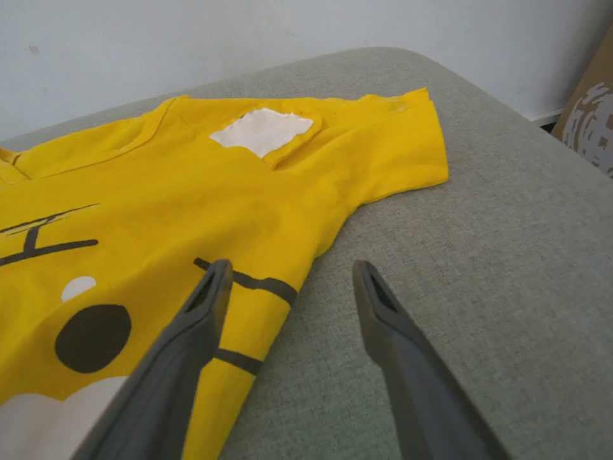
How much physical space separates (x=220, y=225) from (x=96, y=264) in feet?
0.226

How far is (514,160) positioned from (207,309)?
22.4 cm

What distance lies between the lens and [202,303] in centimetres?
9.0

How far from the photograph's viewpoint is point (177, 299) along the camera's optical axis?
0.148 m

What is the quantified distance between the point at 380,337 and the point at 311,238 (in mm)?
82

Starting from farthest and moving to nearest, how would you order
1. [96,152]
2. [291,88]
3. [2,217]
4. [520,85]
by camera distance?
[520,85], [291,88], [96,152], [2,217]

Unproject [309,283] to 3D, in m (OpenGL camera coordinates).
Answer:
(0.001, -0.026, -0.156)

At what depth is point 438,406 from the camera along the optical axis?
6.2cm

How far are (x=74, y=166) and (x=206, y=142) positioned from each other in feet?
0.304

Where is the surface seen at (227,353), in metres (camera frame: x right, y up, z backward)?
(-0.031, -0.049, -0.123)

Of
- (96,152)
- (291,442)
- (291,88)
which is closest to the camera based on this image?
(291,442)

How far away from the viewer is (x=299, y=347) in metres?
0.137

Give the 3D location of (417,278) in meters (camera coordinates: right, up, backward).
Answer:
(0.054, -0.024, -0.156)

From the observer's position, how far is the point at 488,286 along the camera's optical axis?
0.503 ft

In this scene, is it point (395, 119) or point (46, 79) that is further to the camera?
point (46, 79)

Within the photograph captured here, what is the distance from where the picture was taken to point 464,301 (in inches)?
5.85

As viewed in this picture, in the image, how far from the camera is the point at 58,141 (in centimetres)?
23.4

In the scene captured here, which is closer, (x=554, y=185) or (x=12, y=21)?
(x=554, y=185)

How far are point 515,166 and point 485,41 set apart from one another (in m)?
0.450

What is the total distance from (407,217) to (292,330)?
0.299ft

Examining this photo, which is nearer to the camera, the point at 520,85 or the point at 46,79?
the point at 46,79

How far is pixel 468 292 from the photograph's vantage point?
15.2 cm

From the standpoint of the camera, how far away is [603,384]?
127 millimetres
